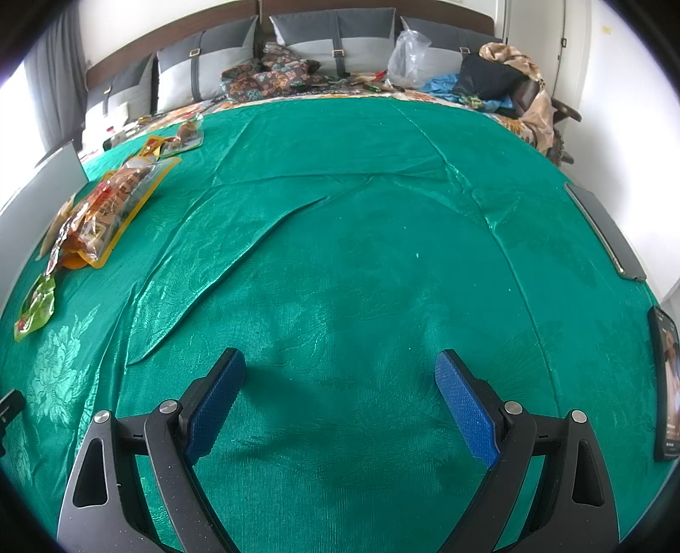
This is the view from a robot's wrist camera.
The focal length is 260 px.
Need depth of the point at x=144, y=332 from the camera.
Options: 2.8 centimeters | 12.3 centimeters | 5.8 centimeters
12.3 centimeters

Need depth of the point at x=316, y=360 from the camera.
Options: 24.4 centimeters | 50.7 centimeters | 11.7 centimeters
11.7 centimeters

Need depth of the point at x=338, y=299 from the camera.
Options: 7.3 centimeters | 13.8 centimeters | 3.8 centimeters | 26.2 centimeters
13.8 centimeters

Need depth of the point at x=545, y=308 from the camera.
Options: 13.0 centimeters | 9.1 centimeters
13.0 centimeters

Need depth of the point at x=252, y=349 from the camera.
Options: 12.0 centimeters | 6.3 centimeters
12.0 centimeters

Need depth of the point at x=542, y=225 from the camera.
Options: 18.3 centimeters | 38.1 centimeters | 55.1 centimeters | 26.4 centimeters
18.3 centimeters

